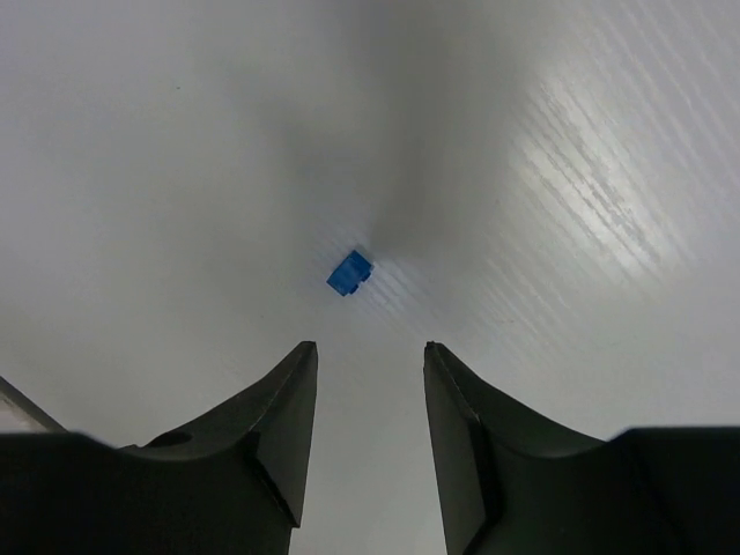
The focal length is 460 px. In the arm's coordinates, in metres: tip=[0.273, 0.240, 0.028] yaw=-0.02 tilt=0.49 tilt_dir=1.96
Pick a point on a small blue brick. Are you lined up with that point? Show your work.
Small blue brick: at (355, 268)
Spot straight below the gripper: (392, 294)
Error right in the image ≈ -0.014 m
Error up in the image ≈ 0.012 m
Image right, in the arm's axes = (cos(yaw), sin(yaw)) = (cos(-0.02), sin(-0.02)) = (1.000, -0.020)
Image up, in the arm's axes = (-sin(yaw), cos(yaw)) = (0.020, 1.000)
Move = error right * image right + error up * image up = -0.014 * (1.000, -0.020) + 0.012 * (0.020, 1.000) = (-0.014, 0.012) m
Target = tip + move = (0.273, 0.240) + (-0.014, 0.012) = (0.259, 0.252) m
Length of the move = sqrt((-0.014)^2 + 0.012^2) = 0.018 m
Lined up (within 0.02 m)? 0.018 < 0.02, so yes
